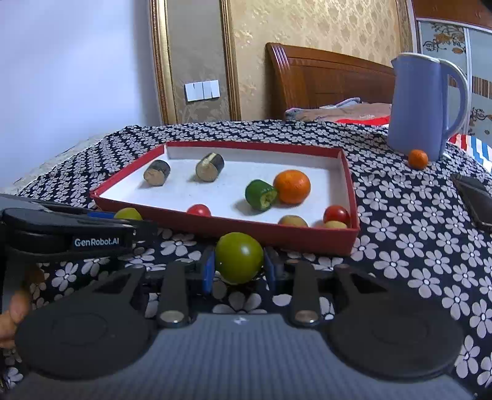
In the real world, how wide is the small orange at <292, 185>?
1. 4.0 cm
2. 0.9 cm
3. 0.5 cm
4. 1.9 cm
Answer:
1. 4.0 cm
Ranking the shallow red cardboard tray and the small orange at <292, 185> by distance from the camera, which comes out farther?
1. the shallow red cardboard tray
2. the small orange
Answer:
1. the shallow red cardboard tray
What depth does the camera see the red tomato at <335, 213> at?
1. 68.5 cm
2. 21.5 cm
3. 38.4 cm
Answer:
2. 21.5 cm
